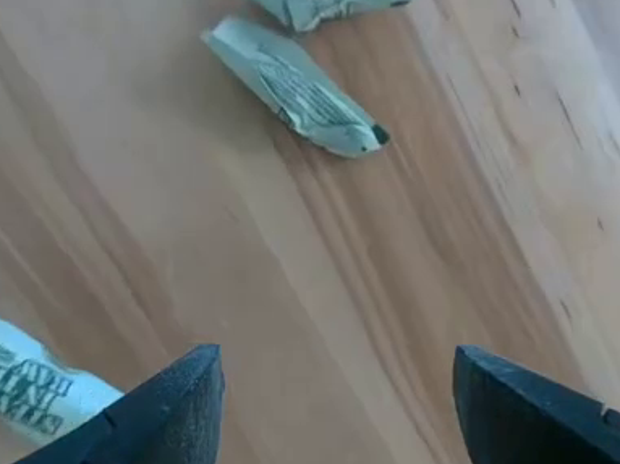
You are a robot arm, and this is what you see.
how much to move the arm left or right and up or down so it lines up with the thin white packet at <266, 60>
Measure in mm.

Left 20 millimeters / up 61 millimeters.

Tell me whether the jaws would still fall short of the thin white packet at <266, 60> once pushed 53 millimeters along their axis.

Yep.

